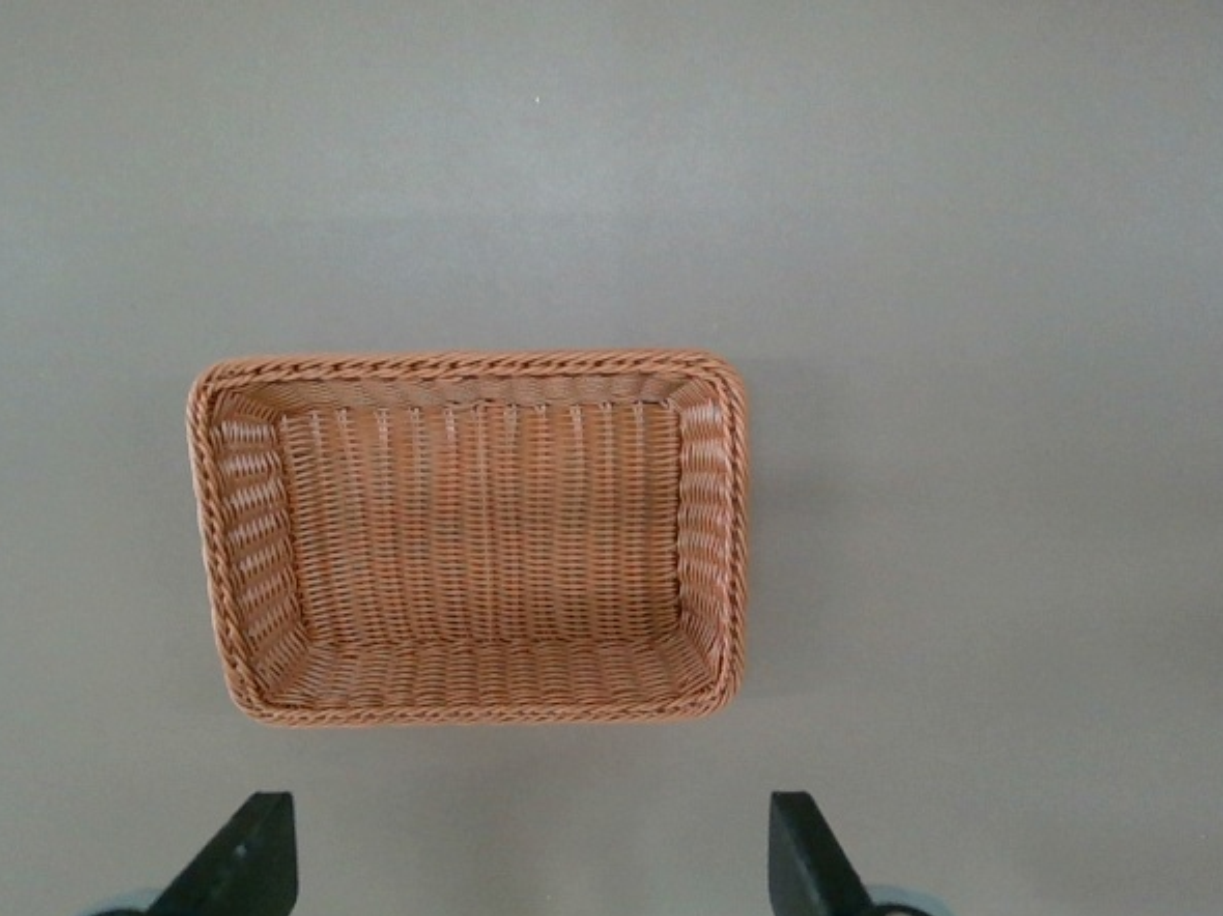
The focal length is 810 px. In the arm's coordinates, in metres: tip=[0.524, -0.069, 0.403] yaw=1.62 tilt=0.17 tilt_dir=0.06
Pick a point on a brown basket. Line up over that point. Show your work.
Brown basket: pixel (465, 367)
Spot straight below the gripper: (567, 447)
Gap right in the picture ~ -0.060 m
Gap up in the picture ~ 0.060 m
Picture right, in the arm's axes = (cos(yaw), sin(yaw)) = (cos(1.62), sin(1.62)) = (-0.049, 0.999)
Picture up, in the arm's axes = (-sin(yaw), cos(yaw)) = (-0.999, -0.049)
Move = gap right * picture right + gap up * picture up = -0.060 * (-0.049, 0.999) + 0.060 * (-0.999, -0.049) = (-0.057, -0.063) m
New position = tip + move = (0.524, -0.069) + (-0.057, -0.063) = (0.467, -0.132) m
Distance to move = sqrt((-0.057)**2 + (-0.063)**2) = 0.085 m
Lined up already (within 0.02 m)? 0.085 >= 0.02, so no
